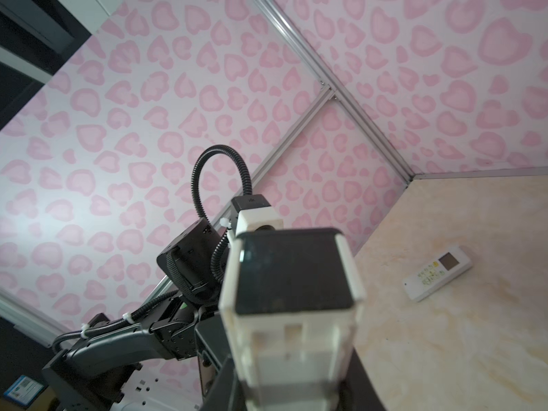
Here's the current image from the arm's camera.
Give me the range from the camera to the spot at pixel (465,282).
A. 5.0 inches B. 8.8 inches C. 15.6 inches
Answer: C
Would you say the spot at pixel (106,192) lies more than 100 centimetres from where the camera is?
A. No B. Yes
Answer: A
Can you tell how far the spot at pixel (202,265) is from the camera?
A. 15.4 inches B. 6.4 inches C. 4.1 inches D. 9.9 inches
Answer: D
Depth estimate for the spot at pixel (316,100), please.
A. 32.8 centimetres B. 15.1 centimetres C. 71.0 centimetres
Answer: C
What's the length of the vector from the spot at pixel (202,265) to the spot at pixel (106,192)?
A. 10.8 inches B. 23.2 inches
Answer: B
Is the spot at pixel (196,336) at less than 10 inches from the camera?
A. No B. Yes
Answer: B
